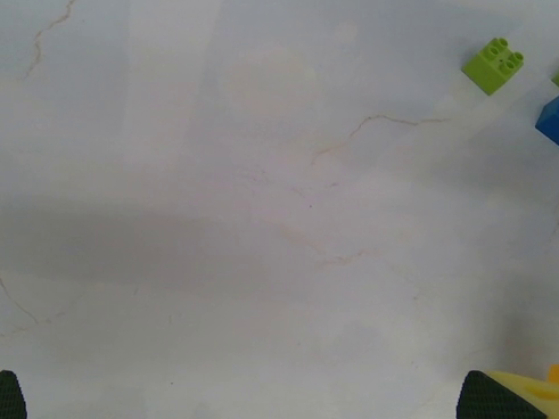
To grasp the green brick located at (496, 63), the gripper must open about 35 millimetres.
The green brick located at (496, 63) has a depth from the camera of 341 millimetres.
